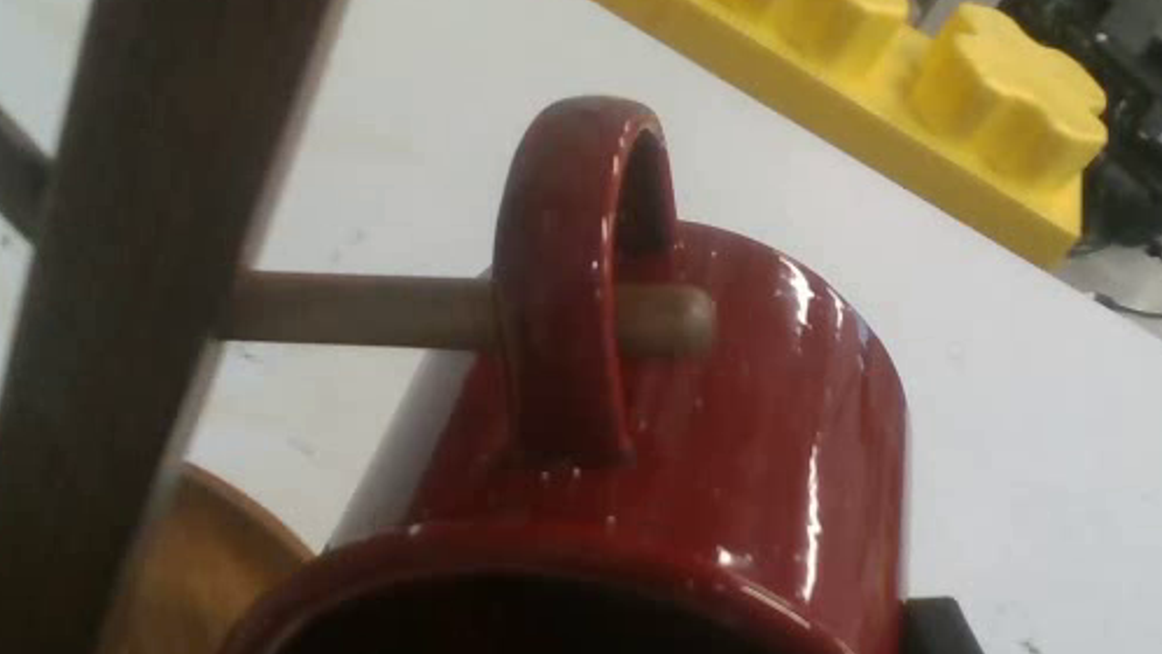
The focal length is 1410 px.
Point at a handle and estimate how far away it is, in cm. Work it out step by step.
Location: (586, 199)
Edges: (537, 461), (614, 98)
Apparent size = sqrt((614 - 537)^2 + (461 - 98)^2) = 371 px
True size ≈ 3.9 cm
Depth = focal length * true size / apparent size = 1410 * 3.9 / 371 = 14.8 cm
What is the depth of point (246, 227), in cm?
16.0
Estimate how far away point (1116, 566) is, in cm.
49.5
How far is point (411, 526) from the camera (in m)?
0.140
